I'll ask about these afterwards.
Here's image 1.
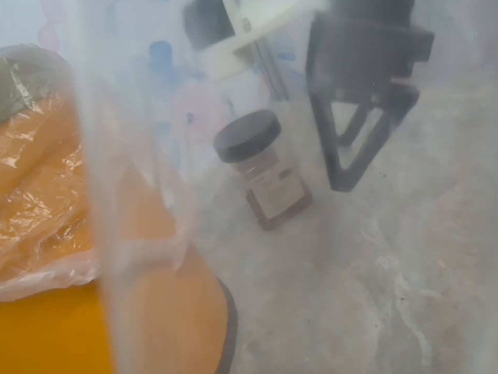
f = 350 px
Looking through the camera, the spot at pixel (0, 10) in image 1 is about 55.6 centimetres away.
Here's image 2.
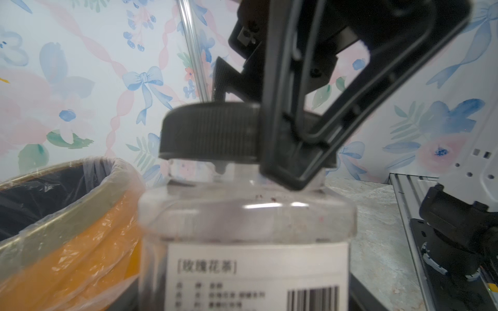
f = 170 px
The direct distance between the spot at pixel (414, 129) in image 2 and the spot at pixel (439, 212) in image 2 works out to 32.7 centimetres.
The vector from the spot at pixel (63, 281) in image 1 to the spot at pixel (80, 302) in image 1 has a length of 2.7 centimetres.
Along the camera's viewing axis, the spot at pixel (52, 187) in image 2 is 30.3 centimetres out.
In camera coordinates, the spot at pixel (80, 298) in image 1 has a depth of 23.7 centimetres.
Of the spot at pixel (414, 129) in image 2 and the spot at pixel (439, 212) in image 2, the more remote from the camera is the spot at pixel (414, 129) in image 2.
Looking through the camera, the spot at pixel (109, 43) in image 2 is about 50.7 centimetres away.
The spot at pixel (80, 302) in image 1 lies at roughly 23.7 centimetres from the camera.
